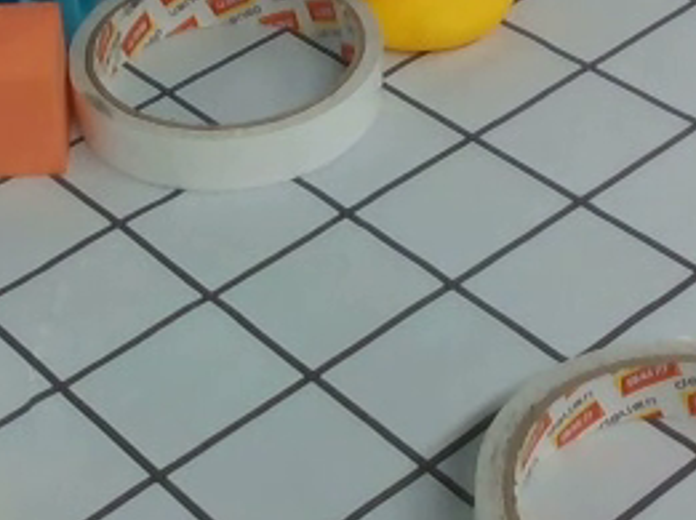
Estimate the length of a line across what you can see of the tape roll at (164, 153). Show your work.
Physical size ≈ 8.8 cm
Opposite edges: (70, 74), (380, 74)
Size in the image = 380 - 70 = 310 px
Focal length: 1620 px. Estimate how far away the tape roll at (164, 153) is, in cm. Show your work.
Depth = focal length · physical size / size in the image = 1620 · 8.8 / 310 = 46.0 cm
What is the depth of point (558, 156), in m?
0.451
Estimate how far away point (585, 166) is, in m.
0.447
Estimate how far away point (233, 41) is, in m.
0.503
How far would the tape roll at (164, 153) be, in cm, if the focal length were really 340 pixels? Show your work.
Depth = focal length · physical size / size in the image = 340 · 8.8 / 310 = 9.7 cm
